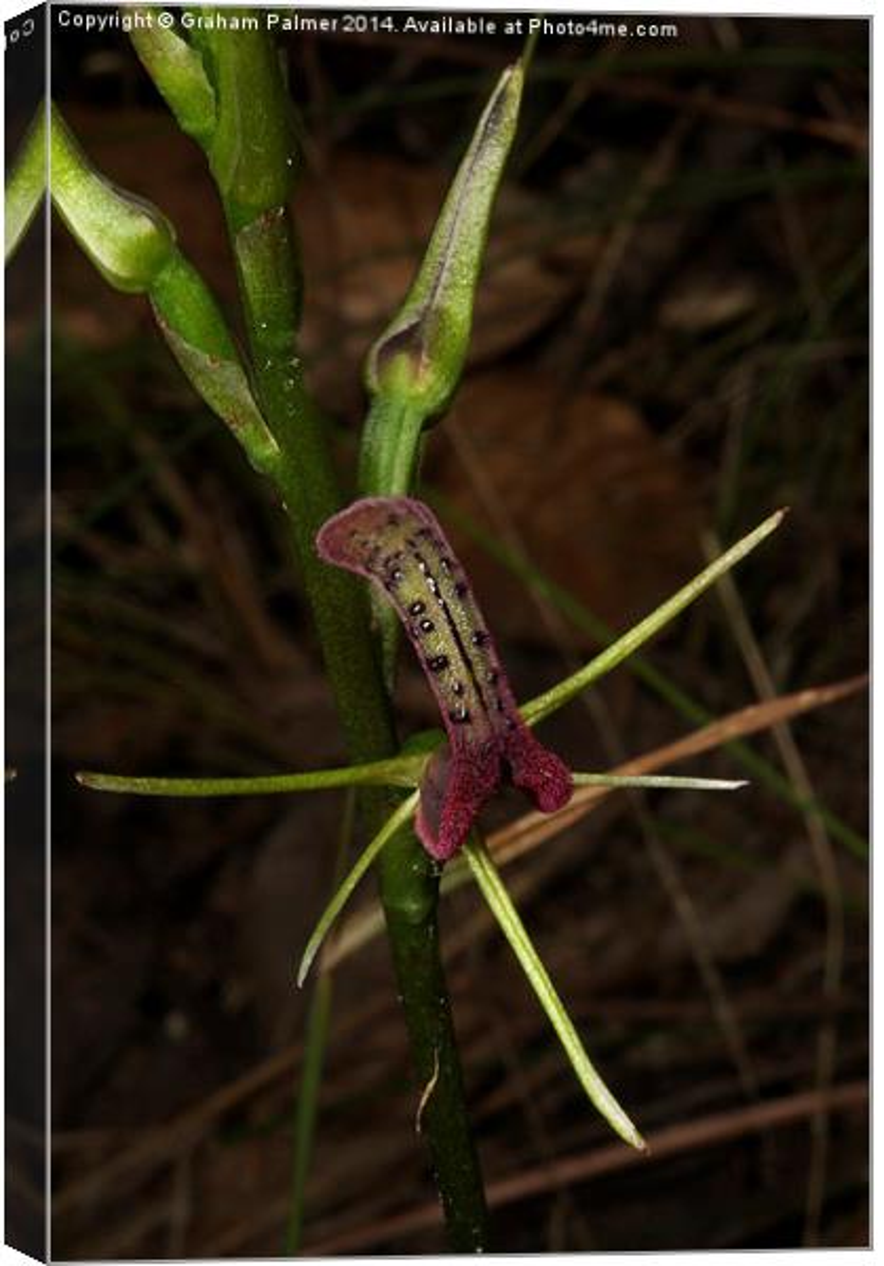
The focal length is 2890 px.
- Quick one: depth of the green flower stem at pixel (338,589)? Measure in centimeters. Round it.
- The depth is 15 centimeters.
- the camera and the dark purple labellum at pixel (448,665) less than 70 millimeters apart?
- No.
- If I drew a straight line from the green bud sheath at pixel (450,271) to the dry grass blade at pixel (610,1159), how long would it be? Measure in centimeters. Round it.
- Somewhere around 10 centimeters.
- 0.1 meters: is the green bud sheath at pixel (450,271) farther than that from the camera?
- Yes.
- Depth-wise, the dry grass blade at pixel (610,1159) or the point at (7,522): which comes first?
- Going with the point at (7,522).
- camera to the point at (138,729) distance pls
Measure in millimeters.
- Maybe 276 millimeters.
